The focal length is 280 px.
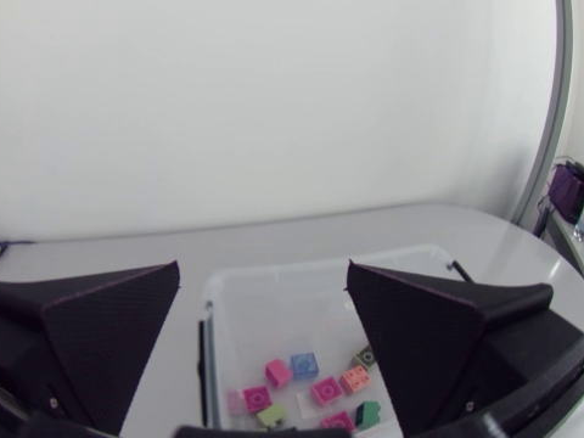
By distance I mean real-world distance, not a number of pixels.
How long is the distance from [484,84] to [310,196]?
2.269 feet

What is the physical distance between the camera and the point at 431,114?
64.2cm

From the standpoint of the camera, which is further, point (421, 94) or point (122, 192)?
point (421, 94)

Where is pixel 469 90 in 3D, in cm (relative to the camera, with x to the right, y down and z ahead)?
(54.8, -36.7, 64.1)

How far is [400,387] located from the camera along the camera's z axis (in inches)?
2.75

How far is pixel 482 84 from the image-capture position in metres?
0.647

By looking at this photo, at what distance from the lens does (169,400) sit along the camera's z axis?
0.279m

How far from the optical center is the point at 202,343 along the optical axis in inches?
8.00

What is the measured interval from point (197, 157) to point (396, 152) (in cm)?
48.9

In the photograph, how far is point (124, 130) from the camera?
0.429m

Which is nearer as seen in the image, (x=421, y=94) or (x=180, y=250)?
(x=180, y=250)

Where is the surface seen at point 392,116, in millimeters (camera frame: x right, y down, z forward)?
(249, -243, 606)

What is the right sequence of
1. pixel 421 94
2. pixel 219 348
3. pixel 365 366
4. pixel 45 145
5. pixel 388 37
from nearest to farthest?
1. pixel 219 348
2. pixel 365 366
3. pixel 45 145
4. pixel 388 37
5. pixel 421 94

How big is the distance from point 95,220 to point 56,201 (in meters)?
0.106

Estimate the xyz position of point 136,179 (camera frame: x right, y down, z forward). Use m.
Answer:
(-0.312, -0.077, 0.490)

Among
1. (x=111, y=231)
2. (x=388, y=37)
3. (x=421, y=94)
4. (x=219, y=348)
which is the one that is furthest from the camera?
(x=421, y=94)

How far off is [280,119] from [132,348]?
0.518m

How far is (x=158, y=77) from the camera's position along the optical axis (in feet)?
1.312

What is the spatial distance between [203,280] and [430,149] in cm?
67.7

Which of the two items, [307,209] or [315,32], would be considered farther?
[307,209]

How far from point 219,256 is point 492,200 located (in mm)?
1169

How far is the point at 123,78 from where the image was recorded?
1.230 ft

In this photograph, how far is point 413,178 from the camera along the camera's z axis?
74.3 cm
